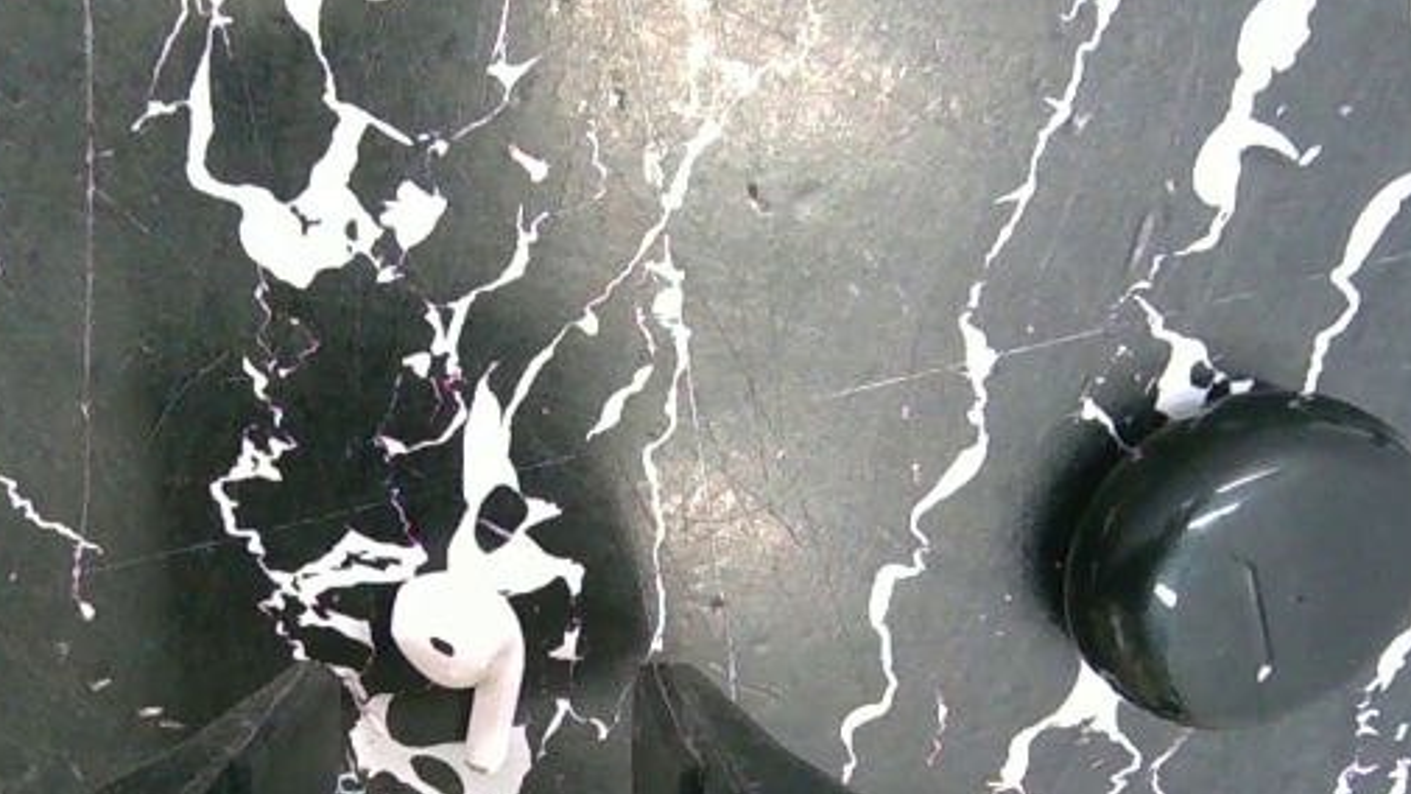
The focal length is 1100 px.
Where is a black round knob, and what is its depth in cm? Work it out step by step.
Location: (1253, 554)
Opposite edges: (1120, 689), (1385, 425)
Size in pixels = sqrt((1385 - 1120)^2 + (689 - 425)^2) = 374 px
Actual size: about 4.8 cm
Depth = focal length * actual size / size in pixels = 1100 * 4.8 / 374 = 14.1 cm
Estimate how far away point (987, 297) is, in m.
0.146
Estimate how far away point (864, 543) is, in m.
0.159
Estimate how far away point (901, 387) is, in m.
0.150
